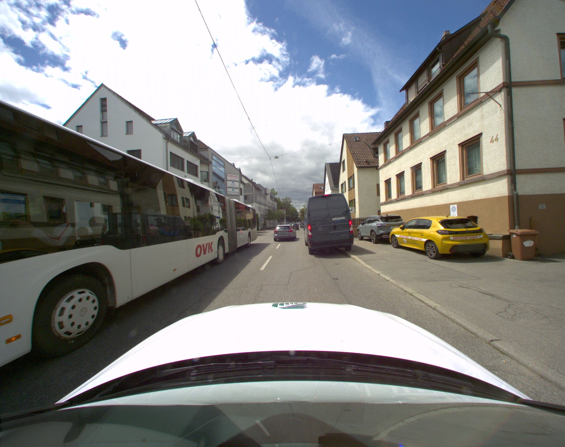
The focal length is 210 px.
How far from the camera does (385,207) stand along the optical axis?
1636 centimetres

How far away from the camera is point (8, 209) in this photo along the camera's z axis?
2.14 m

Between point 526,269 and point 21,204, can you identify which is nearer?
point 21,204

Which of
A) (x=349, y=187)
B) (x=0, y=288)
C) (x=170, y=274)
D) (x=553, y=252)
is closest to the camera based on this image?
(x=0, y=288)

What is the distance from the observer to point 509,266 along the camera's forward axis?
5.88 meters

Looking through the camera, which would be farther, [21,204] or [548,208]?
[548,208]

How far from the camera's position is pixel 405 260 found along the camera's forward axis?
7.37m

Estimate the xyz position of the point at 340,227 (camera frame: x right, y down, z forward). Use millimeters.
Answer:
(2400, 253, 9436)

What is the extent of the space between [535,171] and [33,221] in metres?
12.1

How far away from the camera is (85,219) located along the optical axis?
308 cm

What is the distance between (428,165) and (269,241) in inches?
511

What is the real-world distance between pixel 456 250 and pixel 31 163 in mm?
9501

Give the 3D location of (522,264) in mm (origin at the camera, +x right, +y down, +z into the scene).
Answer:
(6631, 1167, 5933)

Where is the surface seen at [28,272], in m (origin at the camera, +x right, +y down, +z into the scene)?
(-2.66, 0.51, 2.18)

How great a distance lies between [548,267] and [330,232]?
6.34 meters

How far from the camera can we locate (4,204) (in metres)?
2.12

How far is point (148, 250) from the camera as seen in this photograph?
4068 mm

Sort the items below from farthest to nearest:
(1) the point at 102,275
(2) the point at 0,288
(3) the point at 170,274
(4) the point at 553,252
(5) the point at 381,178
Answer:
(5) the point at 381,178, (4) the point at 553,252, (3) the point at 170,274, (1) the point at 102,275, (2) the point at 0,288

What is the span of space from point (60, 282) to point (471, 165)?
41.1ft

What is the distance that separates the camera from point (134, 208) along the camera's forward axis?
6.11 metres

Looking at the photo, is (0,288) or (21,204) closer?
(0,288)

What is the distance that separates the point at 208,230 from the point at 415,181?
11.8 metres

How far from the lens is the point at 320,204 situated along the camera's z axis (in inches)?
377
